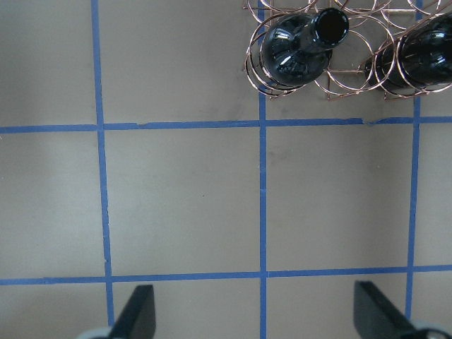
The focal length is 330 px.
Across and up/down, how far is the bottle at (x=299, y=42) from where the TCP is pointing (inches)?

right 2.0, then up 6.1

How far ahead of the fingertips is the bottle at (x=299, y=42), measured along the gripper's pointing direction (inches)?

6.0

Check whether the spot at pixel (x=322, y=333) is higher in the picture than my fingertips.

no

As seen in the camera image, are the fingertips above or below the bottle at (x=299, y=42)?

below

